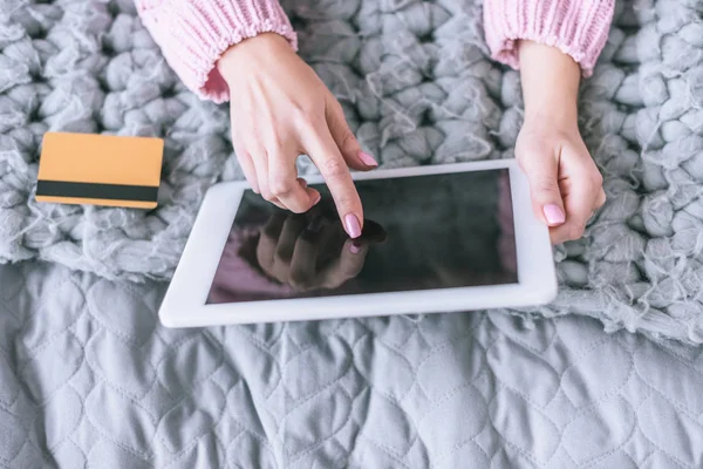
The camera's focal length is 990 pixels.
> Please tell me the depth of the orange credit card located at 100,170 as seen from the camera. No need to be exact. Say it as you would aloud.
six hundred ninety-six millimetres
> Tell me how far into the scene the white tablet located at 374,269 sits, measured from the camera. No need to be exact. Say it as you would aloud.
six hundred ten millimetres
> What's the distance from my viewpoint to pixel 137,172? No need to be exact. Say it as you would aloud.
six hundred ninety-seven millimetres
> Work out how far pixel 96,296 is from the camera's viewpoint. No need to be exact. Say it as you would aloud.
six hundred sixty-five millimetres
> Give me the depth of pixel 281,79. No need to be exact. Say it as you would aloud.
six hundred sixty-five millimetres
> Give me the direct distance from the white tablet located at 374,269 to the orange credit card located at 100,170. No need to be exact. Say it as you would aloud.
two hundred twenty millimetres
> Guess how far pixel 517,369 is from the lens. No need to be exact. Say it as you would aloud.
six hundred twenty-one millimetres
